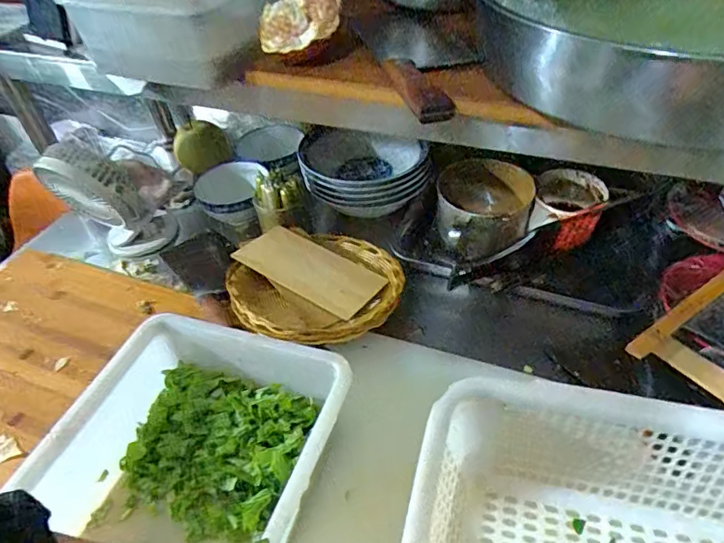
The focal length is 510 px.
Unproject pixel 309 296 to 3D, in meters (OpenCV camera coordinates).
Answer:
(-0.069, 0.033, 0.671)

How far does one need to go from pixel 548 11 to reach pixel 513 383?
1.230 feet

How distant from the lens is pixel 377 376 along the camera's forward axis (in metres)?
0.623

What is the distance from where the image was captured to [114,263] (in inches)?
33.42

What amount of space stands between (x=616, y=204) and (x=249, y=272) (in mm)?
514

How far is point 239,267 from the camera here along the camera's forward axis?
2.302 feet

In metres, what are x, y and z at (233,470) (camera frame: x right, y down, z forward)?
(-0.130, 0.201, 0.506)

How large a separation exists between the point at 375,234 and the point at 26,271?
1.850 feet

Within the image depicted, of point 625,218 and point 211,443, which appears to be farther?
point 625,218

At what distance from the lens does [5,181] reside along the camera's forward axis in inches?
53.72

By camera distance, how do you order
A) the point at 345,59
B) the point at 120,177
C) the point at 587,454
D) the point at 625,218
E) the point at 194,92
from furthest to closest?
the point at 120,177 > the point at 625,218 > the point at 194,92 > the point at 345,59 > the point at 587,454

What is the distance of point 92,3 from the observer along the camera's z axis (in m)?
0.566

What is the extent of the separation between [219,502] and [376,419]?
0.190 meters

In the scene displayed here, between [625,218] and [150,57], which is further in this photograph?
[625,218]

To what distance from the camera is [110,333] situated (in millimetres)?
718

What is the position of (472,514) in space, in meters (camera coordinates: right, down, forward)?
(0.106, 0.232, 0.475)

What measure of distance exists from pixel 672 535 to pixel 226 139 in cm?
96.1

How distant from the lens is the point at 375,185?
82.2cm

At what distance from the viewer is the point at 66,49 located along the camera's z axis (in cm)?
71.3

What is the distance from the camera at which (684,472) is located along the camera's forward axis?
435mm

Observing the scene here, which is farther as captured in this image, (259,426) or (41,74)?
(41,74)

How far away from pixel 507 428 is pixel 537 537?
108 millimetres

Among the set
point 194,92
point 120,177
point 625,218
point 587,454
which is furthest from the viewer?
point 120,177
